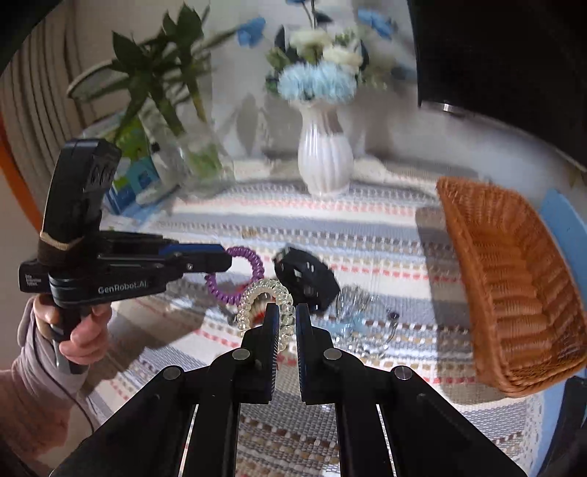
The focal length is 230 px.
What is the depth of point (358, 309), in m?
0.224
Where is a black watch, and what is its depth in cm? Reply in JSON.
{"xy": [308, 275], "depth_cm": 20.0}
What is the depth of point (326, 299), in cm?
21.3
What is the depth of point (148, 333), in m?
0.238
